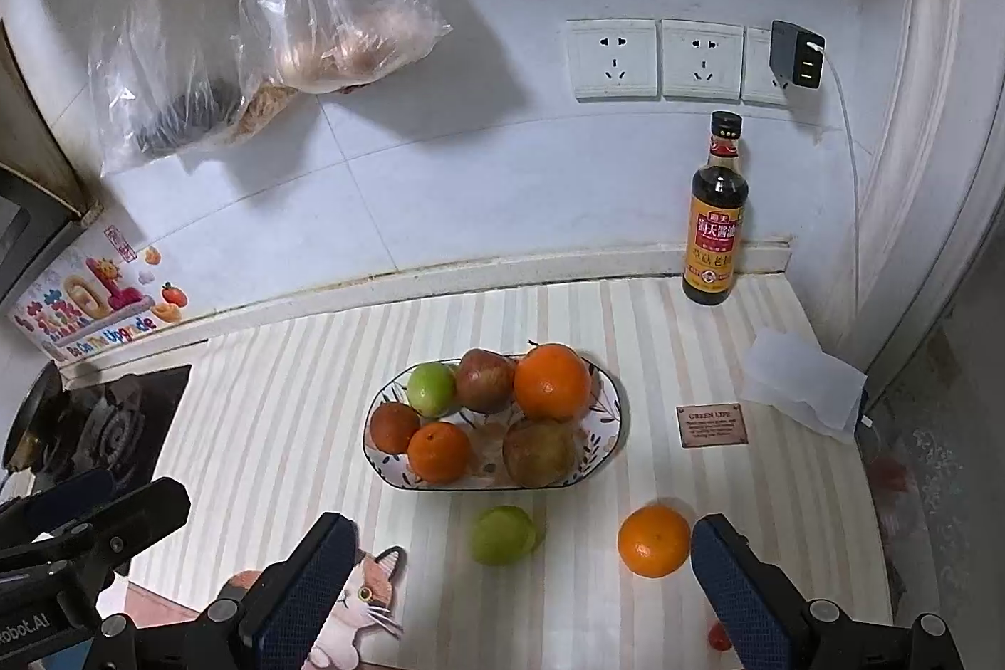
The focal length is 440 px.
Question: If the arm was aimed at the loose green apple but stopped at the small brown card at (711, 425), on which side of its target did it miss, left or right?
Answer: Right.

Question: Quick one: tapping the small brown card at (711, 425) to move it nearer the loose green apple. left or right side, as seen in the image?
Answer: Right.

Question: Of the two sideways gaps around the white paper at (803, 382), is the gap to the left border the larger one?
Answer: Yes.

